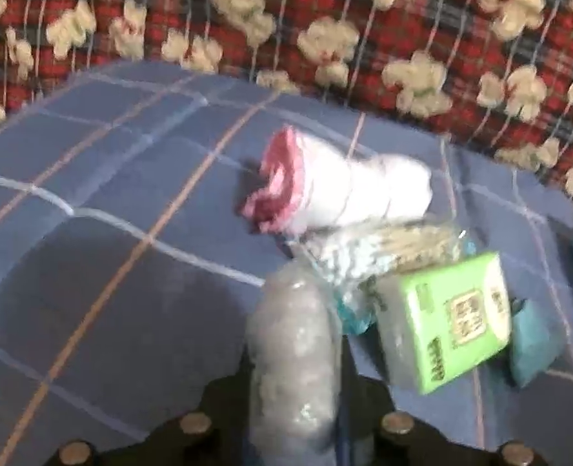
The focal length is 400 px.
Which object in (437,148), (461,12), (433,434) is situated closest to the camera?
(433,434)

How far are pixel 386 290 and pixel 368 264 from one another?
3.1 cm

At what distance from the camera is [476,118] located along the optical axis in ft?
1.192

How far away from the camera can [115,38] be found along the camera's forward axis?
1.335 feet

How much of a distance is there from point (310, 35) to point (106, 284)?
302 mm

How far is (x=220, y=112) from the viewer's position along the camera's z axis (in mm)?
322

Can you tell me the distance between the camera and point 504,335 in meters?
0.163

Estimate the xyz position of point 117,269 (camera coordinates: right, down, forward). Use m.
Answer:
(-0.080, 0.017, 0.174)

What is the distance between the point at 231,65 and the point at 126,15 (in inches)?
5.76

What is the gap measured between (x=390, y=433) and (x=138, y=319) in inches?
4.74

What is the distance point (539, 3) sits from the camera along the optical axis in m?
0.263

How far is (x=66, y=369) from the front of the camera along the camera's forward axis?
13.0 cm

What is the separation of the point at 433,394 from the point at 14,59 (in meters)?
0.611

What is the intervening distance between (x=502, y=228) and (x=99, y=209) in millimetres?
292

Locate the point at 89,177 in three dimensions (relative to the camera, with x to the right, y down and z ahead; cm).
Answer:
(-12.1, -3.5, 22.0)

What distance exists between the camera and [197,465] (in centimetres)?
6.7

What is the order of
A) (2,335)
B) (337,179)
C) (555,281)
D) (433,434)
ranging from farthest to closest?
1. (555,281)
2. (337,179)
3. (2,335)
4. (433,434)

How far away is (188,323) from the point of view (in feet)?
0.534

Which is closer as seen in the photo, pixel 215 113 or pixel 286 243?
pixel 286 243

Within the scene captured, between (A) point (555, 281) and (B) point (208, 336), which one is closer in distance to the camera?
(B) point (208, 336)

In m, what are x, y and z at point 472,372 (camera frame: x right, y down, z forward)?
(0.092, 0.069, 0.172)

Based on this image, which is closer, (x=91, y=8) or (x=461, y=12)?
(x=461, y=12)

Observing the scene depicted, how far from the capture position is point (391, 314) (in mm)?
151
